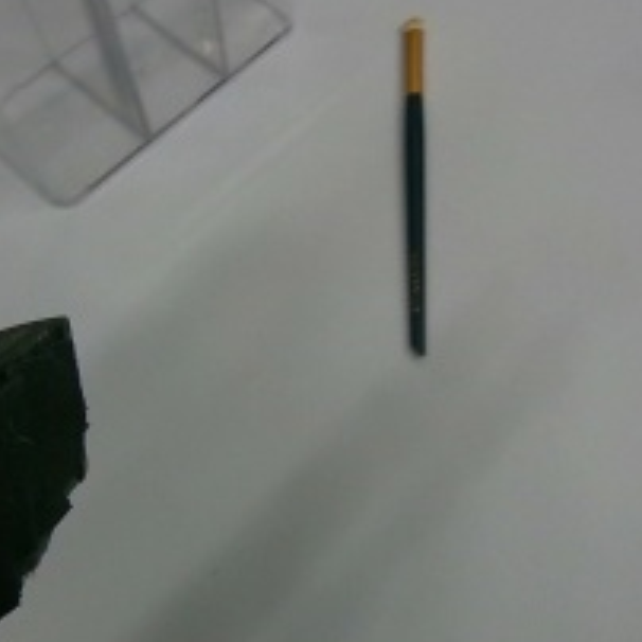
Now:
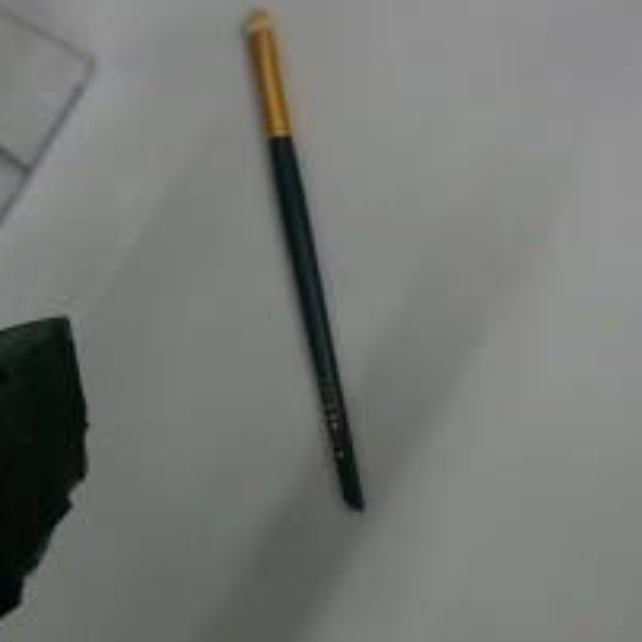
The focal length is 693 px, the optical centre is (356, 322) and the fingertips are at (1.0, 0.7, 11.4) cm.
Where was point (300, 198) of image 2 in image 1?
[420, 138]
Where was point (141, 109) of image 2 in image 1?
[317, 61]
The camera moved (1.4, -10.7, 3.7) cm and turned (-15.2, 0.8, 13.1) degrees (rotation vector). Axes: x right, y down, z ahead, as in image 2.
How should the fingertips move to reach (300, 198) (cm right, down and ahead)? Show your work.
In image 1: (420, 138)
Lens distortion: small
Corrected for the turn = (420, 138) rotated by (15.2, -0.8, -13.1) degrees = (346, -88)
Shift in y = -88 - 198 = -286 px
Pixels from centre = -88 - 322 = -410 px
Depth = (focal length * move down - pixels from centre * move ahead) / shift = (693 * (-10.7) - (-410) * 3.7) / (-286) = (-7415.1 - (-1517)) / (-286) = -5898.1 / (-286) = 20.6 cm
Right of the camera = (x - centre x) * depth / focal length = (300 - 356) * 20.6 / 693 = -1.7 cm
Down from the camera = (y - centre y) * depth / focal length = (198 - 322) * 20.6 / 693 = -3.7 cm
Offset = (right, down, depth) - fingertips = (-1.7, -3.7, 20.6) - (1.0, 0.7, 11.4) = (-2.7, -4.4, 9.2) cm
Between the fingers? no
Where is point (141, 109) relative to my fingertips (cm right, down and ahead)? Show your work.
In image 1: (317, 61)
Lens distortion: small
Corrected for the turn = (317, 61) rotated by (15.2, -0.8, -13.1) degrees = (210, -157)
Shift in y = -157 - 109 = -266 px
Pixels from centre = -157 - 322 = -479 px
Depth = (focal length * move down - pixels from centre * move ahead) / shift = (693 * (-10.7) - (-479) * 3.7) / (-266) = (-7415.1 - (-1772.3)) / (-266) = -5642.8 / (-266) = 21.2 cm
Right of the camera = (x - centre x) * depth / focal length = (141 - 356) * 21.2 / 693 = -6.6 cm
Down from the camera = (y - centre y) * depth / focal length = (109 - 322) * 21.2 / 693 = -6.5 cm
Offset = (right, down, depth) - fingertips = (-6.6, -6.5, 21.2) - (1.0, 0.7, 11.4) = (-7.6, -7.2, 9.8) cm
Between the fingers? no
